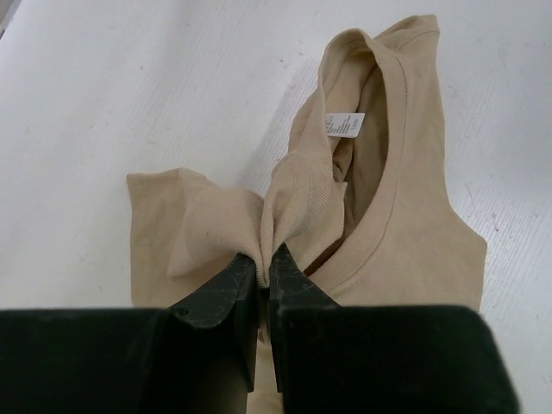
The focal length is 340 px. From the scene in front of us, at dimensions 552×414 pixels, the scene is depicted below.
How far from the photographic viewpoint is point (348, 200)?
268mm

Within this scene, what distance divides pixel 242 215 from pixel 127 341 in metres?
0.107

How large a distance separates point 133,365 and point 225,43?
0.347 meters

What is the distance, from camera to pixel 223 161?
314 millimetres

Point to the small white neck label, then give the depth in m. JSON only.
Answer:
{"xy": [345, 125], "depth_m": 0.257}

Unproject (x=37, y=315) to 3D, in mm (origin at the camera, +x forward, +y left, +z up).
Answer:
(34, 25, -11)

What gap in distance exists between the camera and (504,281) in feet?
0.906

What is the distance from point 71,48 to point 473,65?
39.4cm

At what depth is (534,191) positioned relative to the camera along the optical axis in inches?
11.07

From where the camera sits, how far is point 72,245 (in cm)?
32.2

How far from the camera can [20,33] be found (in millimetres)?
355

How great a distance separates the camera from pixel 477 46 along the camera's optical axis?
0.299m

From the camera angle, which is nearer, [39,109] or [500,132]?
[500,132]

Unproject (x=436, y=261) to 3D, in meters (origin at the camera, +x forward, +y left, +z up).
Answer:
(0.266, -0.126, -0.040)

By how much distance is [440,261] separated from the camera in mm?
267

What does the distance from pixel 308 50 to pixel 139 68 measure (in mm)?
168

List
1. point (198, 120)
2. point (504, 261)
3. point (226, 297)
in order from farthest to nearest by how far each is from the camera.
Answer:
point (198, 120)
point (504, 261)
point (226, 297)

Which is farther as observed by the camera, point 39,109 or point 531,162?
point 39,109
